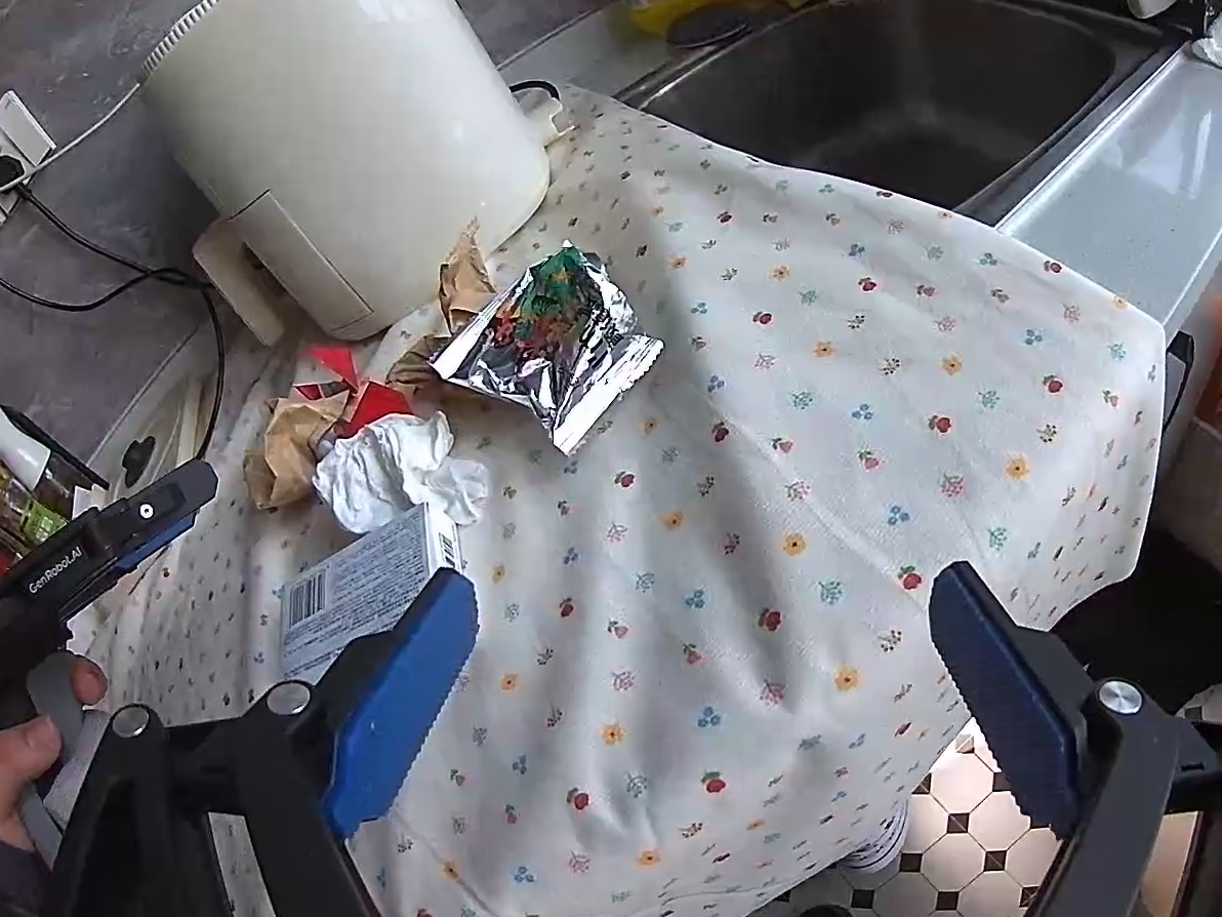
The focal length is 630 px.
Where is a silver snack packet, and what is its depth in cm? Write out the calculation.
Position in the image: (559, 346)
Edges: (507, 400), (613, 284)
Size in the image = sqrt((613 - 507)^2 + (400 - 284)^2) = 157 px
Actual size ≈ 6.9 cm
Depth = focal length * actual size / size in the image = 630 * 6.9 / 157 = 27.7 cm
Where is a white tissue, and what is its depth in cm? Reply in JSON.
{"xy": [394, 467], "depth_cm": 26.8}
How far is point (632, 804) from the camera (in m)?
0.168
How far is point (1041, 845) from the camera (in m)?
0.697
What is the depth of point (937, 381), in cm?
21.7
